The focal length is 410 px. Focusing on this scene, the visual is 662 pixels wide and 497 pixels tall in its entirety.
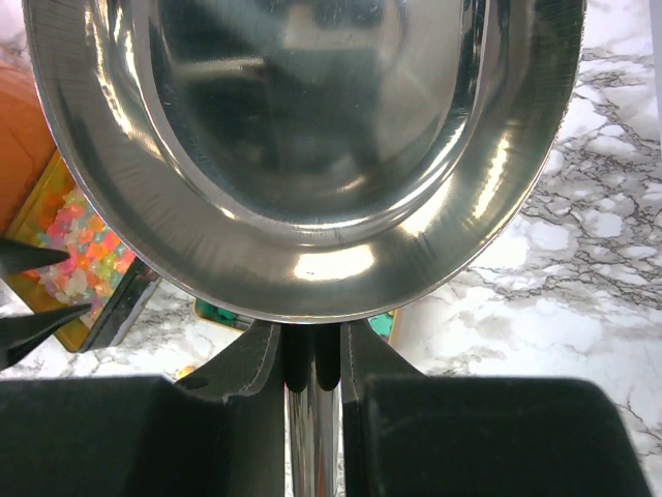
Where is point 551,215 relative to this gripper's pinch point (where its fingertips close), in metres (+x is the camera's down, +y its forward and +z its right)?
(-0.050, 0.201, 0.195)

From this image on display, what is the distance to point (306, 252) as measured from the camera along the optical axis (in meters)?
0.121

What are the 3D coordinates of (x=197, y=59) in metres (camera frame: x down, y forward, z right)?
(-0.055, 0.115, -0.039)

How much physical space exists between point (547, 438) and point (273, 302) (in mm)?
85

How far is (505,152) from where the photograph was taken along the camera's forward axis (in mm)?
116

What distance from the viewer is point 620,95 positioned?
34.3 centimetres

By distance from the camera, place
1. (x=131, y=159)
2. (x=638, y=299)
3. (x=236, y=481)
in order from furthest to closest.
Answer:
(x=638, y=299), (x=131, y=159), (x=236, y=481)

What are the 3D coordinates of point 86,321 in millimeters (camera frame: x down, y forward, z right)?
(81, 460, -283)

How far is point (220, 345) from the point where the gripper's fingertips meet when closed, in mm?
313

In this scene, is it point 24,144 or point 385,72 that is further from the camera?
point 24,144

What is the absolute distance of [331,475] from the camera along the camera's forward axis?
0.363 feet

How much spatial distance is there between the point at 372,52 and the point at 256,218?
0.061 metres

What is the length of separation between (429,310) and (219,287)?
0.959ft

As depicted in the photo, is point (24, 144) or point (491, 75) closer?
point (491, 75)

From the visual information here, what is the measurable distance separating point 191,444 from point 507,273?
0.353 m

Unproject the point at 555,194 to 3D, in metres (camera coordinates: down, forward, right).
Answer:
(-0.049, 0.351, 0.193)

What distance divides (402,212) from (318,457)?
0.248ft

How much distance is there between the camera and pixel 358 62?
122 mm

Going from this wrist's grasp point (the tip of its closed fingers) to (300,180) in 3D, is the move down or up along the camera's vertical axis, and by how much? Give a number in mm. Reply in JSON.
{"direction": "up", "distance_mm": 42}

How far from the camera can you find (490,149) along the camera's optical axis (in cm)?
11.8

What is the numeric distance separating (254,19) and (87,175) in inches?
2.50

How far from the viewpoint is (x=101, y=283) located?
1.523 feet

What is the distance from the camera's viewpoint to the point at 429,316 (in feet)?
1.222

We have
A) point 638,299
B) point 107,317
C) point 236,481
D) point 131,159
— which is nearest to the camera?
point 236,481

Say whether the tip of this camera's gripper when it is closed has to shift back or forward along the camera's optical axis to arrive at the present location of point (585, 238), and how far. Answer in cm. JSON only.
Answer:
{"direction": "forward", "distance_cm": 19.3}

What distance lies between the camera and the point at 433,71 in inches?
4.77
